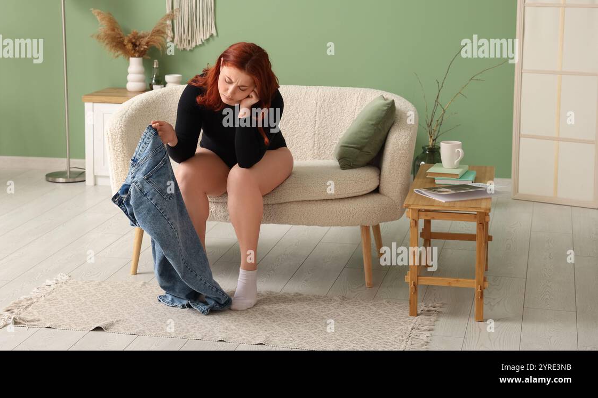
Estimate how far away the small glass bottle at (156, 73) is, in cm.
495.3
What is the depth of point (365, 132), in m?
3.264
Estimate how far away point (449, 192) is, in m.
2.918
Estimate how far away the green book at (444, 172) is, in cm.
312.1
